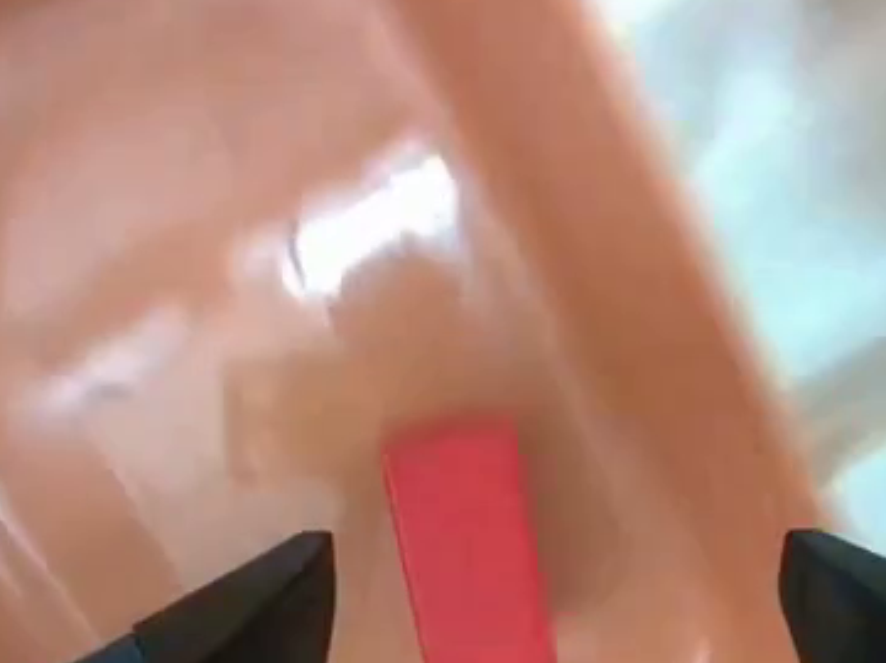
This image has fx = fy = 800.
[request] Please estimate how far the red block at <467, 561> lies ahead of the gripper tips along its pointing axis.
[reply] 6.2 cm more.
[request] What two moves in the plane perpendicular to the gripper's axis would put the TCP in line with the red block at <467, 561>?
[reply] It's 1.4 cm to the left and 3.3 cm down in the gripper's frame.
